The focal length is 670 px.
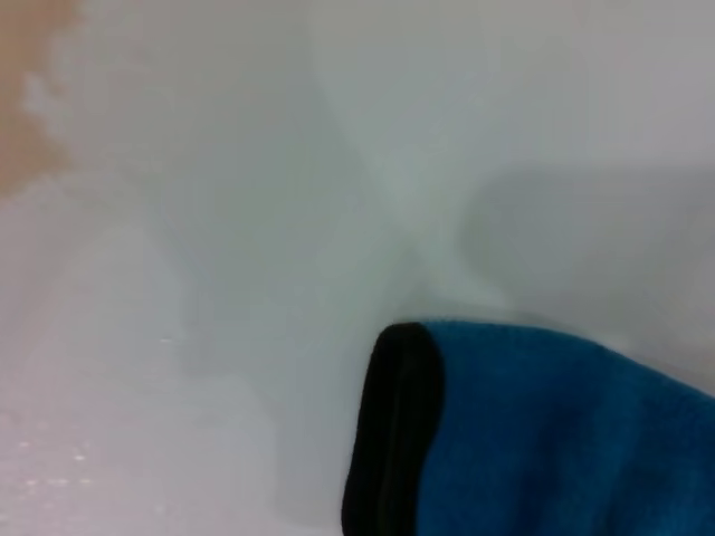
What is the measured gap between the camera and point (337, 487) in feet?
0.642

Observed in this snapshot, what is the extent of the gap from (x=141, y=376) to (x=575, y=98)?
16.1 cm

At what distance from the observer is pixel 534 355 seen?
20.0cm

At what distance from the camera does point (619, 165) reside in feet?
0.730

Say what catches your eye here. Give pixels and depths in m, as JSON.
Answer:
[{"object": "cloth", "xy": [558, 437], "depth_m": 0.197}]

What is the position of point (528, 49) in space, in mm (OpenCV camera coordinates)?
(54, -72, 223)

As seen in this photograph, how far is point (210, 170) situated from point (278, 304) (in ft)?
0.148

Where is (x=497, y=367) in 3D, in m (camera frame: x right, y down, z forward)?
(0.039, 0.029, 0.198)

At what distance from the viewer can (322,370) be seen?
0.200 meters

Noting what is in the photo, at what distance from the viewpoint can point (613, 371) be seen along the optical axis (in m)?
0.201

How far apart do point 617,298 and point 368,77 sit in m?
0.106

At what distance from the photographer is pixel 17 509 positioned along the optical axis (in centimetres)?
18.3

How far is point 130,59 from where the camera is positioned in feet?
0.670

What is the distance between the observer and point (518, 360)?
199 millimetres

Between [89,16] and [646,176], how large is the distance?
7.12 inches
